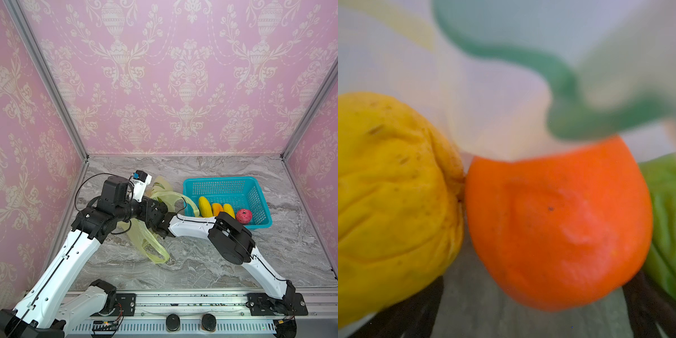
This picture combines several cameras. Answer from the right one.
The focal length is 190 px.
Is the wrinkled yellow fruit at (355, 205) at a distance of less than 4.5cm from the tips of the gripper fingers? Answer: no
